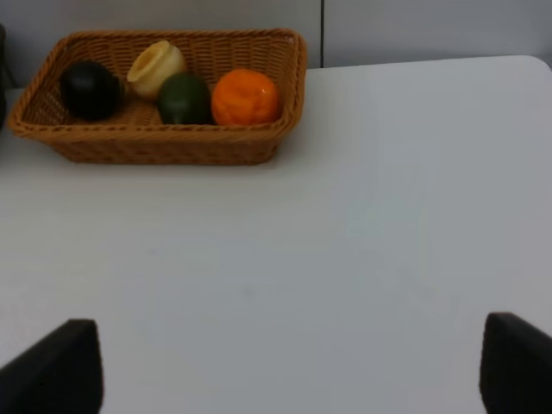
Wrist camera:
From the camera's point of view, is pixel [366, 77] more than 40 centimeters away?
Answer: yes
in the picture how much farther away pixel [436, 90] is than pixel [223, 243]
Reply in plain English.
Answer: Pixel [436, 90] is farther from the camera than pixel [223, 243] by 14.9 centimeters.
Compare the depth of pixel [318, 285] and pixel [79, 91]. Which is farther? Reply in plain English.
Answer: Looking at pixel [318, 285] and pixel [79, 91], the one further back is pixel [79, 91].
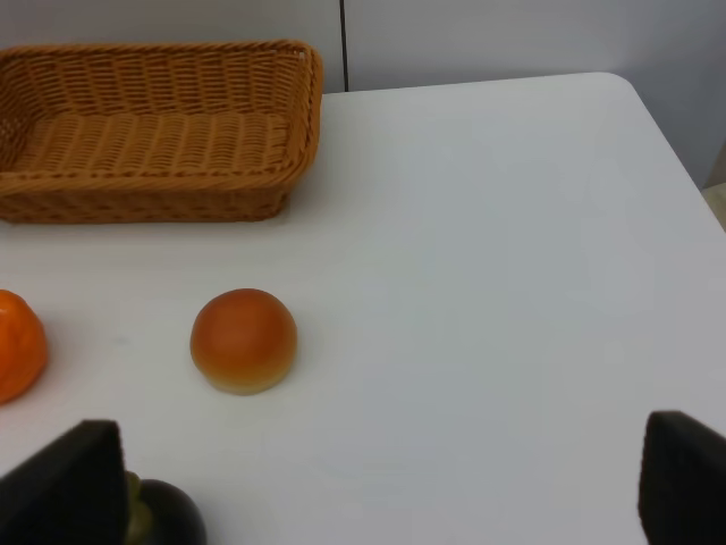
From the camera's point of view, is pixel [408, 377] more than 22 centimeters away?
Answer: yes
in the picture how much farther away pixel [656, 136] is than pixel [317, 413]
Reply in plain English.
Answer: Pixel [656, 136] is farther from the camera than pixel [317, 413] by 19.9 centimeters.
Compare the depth of pixel [81, 522] and pixel [652, 346]. Which is farther? Reply in plain English.
Answer: Looking at pixel [81, 522] and pixel [652, 346], the one further back is pixel [652, 346].
